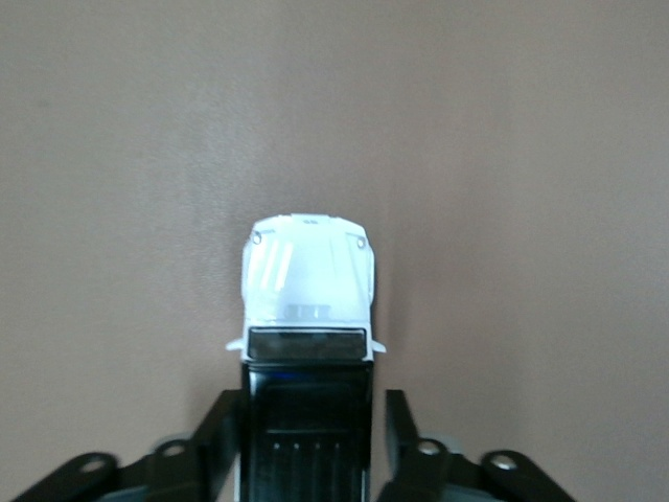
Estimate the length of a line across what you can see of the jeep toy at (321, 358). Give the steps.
Real span ≈ 4.4 cm
Edges: (241, 358), (372, 358)
Span in the image = 372 - 241 = 131 px
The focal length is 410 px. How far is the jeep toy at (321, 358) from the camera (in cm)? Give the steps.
Distance from the camera = focal length * real span / span in the image = 410 * 4.4 / 131 = 13.8 cm
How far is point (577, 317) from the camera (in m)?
0.183
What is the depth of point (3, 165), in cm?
16.9
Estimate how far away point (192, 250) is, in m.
0.173
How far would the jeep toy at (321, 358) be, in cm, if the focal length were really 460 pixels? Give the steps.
Distance from the camera = focal length * real span / span in the image = 460 * 4.4 / 131 = 15.5 cm
